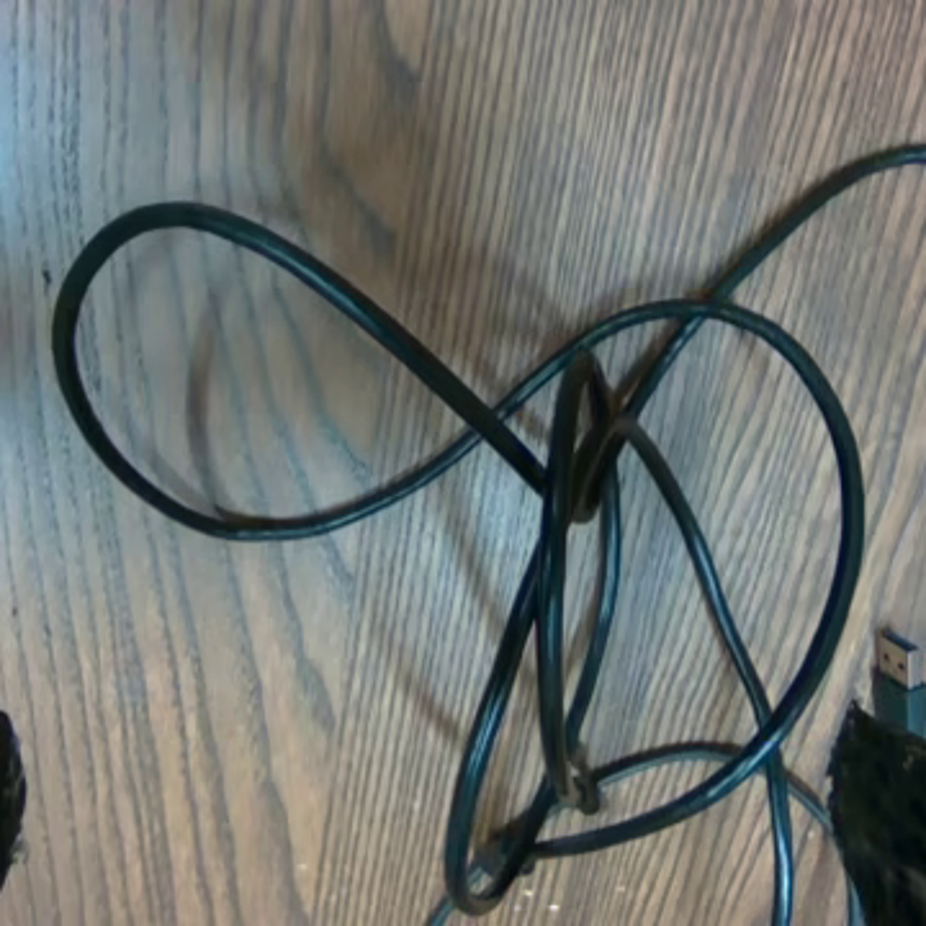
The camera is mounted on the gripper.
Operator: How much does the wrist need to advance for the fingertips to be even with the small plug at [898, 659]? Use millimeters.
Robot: Approximately 133 mm
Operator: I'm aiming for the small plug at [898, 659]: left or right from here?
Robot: Right
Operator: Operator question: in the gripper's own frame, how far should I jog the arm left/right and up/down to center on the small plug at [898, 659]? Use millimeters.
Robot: Right: 143 mm, down: 94 mm
